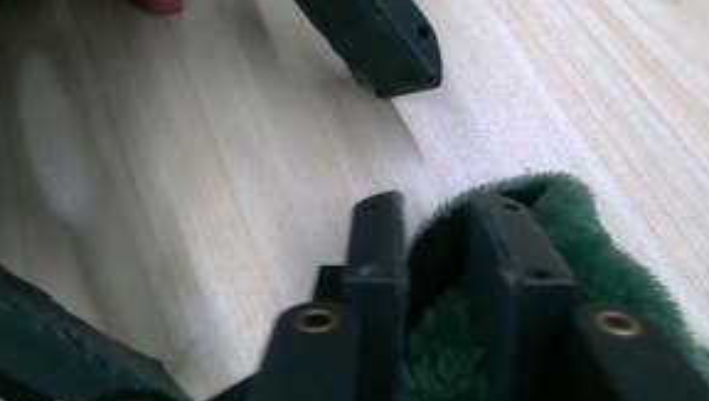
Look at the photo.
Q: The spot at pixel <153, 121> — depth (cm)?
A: 13.6 centimeters
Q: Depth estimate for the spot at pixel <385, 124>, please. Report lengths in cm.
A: 13.3 centimeters
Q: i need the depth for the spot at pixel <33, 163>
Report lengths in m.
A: 0.132 meters
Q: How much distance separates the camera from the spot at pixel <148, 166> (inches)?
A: 5.2 inches
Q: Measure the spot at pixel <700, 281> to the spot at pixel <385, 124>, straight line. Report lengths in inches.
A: 3.2 inches
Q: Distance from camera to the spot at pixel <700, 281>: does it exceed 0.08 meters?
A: yes
